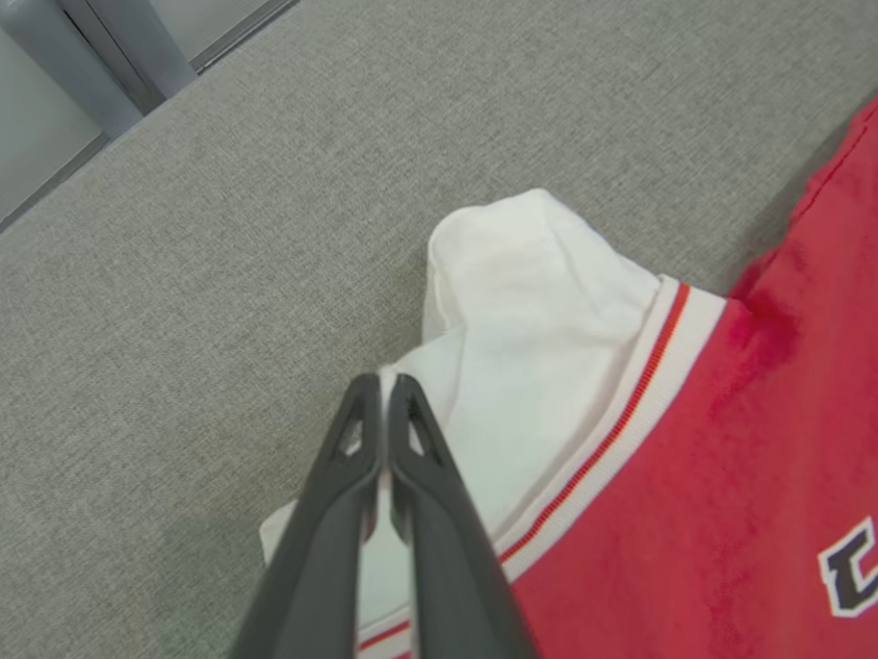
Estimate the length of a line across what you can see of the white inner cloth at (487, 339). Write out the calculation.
True size: about 6.1 cm
Opposite edges: (426, 292), (594, 423)
Size in pixels = sqrt((594 - 426)^2 + (423 - 292)^2) = 213 px
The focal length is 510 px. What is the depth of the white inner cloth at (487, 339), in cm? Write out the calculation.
Depth = focal length * true size / size in pixels = 510 * 6.1 / 213 = 14.6 cm
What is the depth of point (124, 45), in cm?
43.8
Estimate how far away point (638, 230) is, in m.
0.166
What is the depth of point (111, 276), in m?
0.181
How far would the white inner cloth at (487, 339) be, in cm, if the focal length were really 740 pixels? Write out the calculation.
Depth = focal length * true size / size in pixels = 740 * 6.1 / 213 = 21.2 cm
